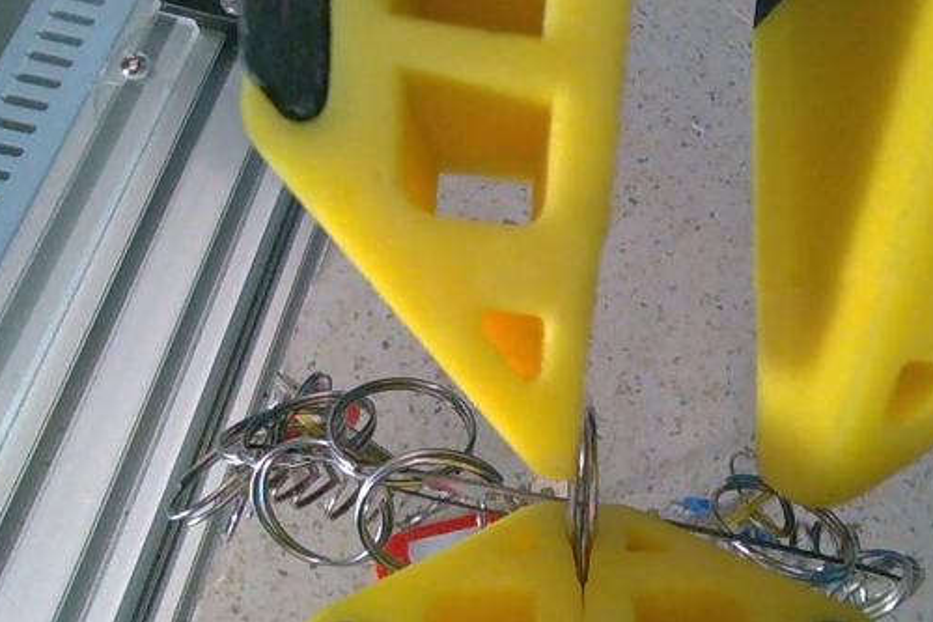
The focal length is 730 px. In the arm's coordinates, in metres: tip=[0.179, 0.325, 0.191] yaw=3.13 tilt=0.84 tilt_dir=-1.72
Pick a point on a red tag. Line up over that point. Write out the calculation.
Red tag: at (413, 537)
Where the gripper would land: (504, 550)
Offset right in the image ≈ -0.032 m
Offset up in the image ≈ 0.005 m
Image right, in the arm's axes = (cos(yaw), sin(yaw)) = (cos(3.13), sin(3.13)) = (-1.000, 0.012)
Image up, in the arm's axes = (-sin(yaw), cos(yaw)) = (-0.012, -1.000)
Move = offset right × image right + offset up × image up = -0.032 × (-1.000, 0.012) + 0.005 × (-0.012, -1.000) = (0.032, -0.005) m
New position = tip + move = (0.179, 0.325) + (0.032, -0.005) = (0.211, 0.320) m
Length of the move = √(0.032² + (-0.005)²) = 0.032 m
Already lined up (within 0.02 m)? 0.032 ≥ 0.02, so no
